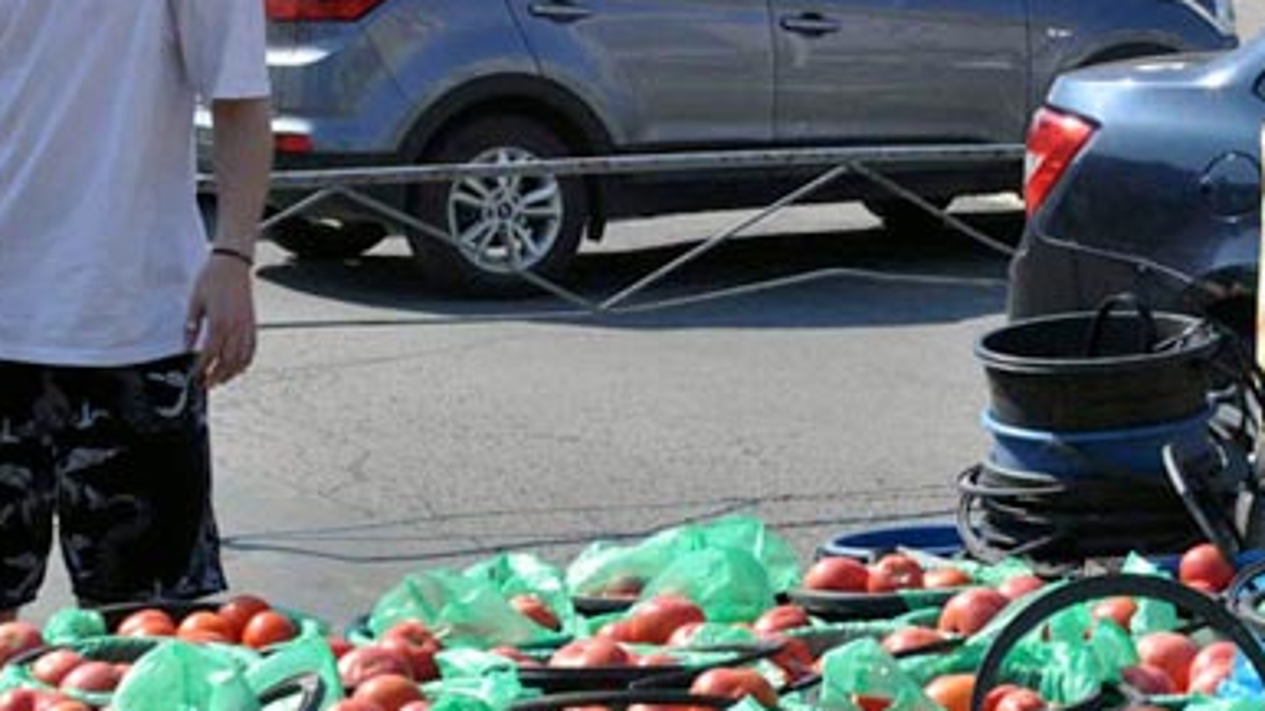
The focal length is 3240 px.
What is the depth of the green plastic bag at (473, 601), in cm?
456.6
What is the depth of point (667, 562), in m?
4.750
